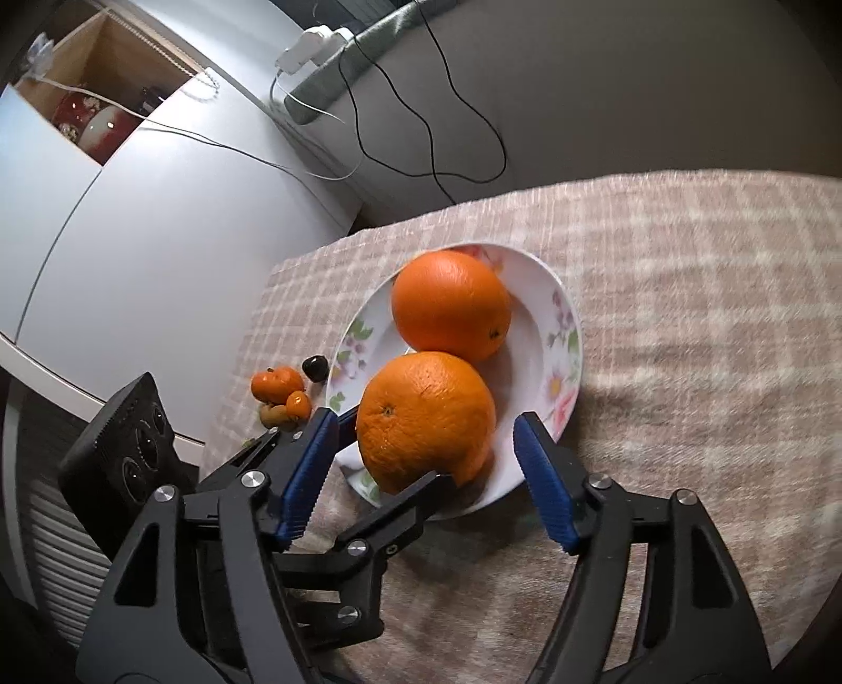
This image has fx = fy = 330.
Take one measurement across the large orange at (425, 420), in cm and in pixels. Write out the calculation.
Physical size: about 6.6 cm
Edges: (356, 428), (494, 413)
Size in the image = sqrt((494 - 356)^2 + (428 - 413)^2) = 139 px
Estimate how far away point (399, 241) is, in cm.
33.0
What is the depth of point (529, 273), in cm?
18.0
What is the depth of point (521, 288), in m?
0.185
